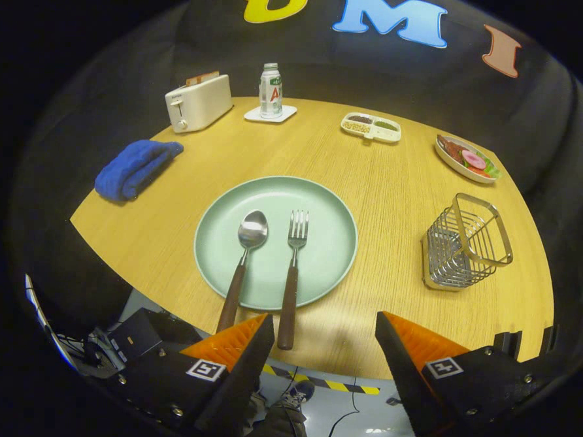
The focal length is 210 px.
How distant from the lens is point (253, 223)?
0.936ft

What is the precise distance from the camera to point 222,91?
0.539 meters

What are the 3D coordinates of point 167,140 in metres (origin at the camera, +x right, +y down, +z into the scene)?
(-0.389, -0.280, 0.539)

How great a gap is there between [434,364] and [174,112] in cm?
71.1

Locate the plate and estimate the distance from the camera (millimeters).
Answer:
(326, 215), 296 millimeters

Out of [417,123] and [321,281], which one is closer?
[321,281]

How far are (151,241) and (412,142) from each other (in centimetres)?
62.8

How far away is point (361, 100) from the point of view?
607mm

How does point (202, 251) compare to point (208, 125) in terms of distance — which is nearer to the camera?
point (202, 251)

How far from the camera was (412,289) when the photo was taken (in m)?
0.220

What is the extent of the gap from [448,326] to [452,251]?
0.111 metres

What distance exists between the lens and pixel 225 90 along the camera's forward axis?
0.553 meters

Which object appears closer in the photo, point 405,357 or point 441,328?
point 405,357

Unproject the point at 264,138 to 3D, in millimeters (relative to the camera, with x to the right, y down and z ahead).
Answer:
(-70, -218, 479)

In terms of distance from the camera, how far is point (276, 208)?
12.38 inches

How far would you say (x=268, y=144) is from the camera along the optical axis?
459 millimetres

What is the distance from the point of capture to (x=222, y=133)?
516 millimetres

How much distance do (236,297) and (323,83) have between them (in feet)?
2.540

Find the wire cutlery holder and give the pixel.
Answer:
(465, 244)

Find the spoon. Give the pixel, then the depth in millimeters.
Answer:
(244, 267), 229 millimeters
